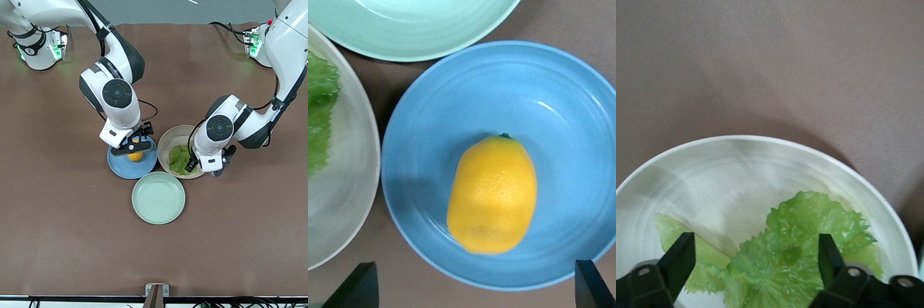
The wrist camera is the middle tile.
Question: How much reach is still needed along the approach axis to get level with the lemon @ (x=492, y=194)? Answer in a sentence.
Answer: Ignoring sideways offset, the lemon @ (x=492, y=194) is ahead of the fingertips along the approach axis by 2.2 inches.

Question: Give me the in-plane correction for aiming the gripper at the lemon @ (x=492, y=194). Answer in a sentence.
Answer: Lining the jaws up with the lemon @ (x=492, y=194) requires a translation of 0.3 inches right and 0.8 inches up.

